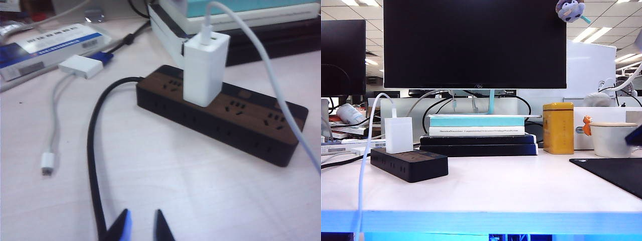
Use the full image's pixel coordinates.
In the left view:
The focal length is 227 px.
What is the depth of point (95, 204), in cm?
20.0
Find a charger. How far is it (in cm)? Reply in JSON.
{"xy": [206, 67], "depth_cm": 22.8}
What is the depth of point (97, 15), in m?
0.560
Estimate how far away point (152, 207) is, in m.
0.205
